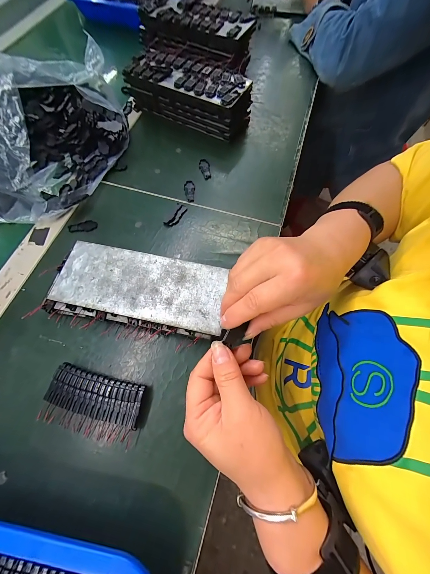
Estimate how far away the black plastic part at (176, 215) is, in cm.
32.9
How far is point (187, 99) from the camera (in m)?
0.36
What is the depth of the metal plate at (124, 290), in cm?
26.3
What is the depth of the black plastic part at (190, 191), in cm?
35.1
